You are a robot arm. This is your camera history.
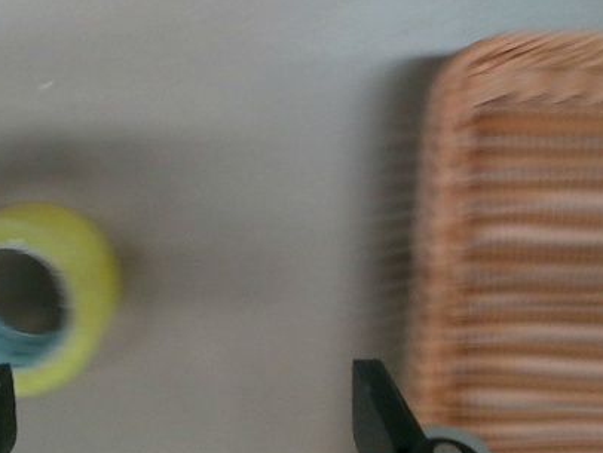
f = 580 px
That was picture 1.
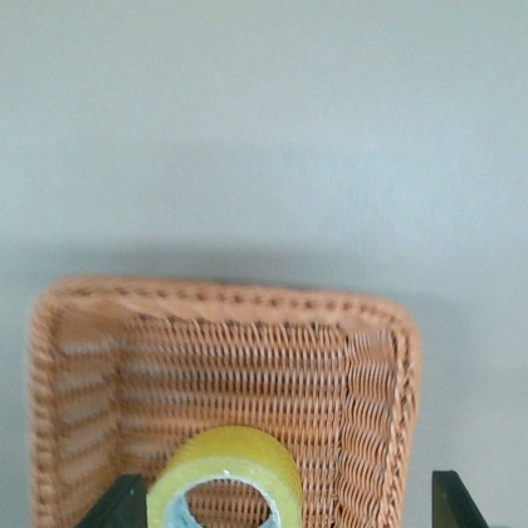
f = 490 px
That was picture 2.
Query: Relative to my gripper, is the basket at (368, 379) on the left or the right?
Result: Right
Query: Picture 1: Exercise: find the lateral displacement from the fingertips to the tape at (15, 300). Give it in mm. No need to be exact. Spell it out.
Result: Left: one hundred fourteen millimetres
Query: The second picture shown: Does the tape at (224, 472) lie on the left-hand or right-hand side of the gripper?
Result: Left
